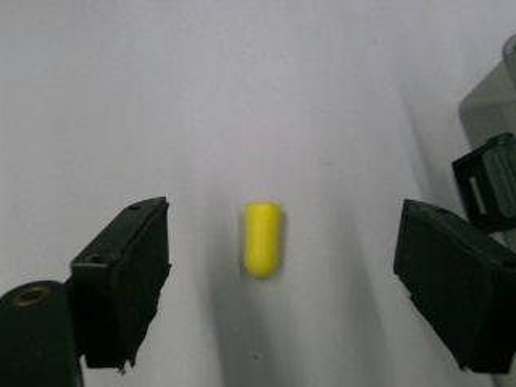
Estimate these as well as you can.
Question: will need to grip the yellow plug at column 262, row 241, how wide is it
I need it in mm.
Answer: 11 mm.

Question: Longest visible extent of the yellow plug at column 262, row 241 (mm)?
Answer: 24 mm.

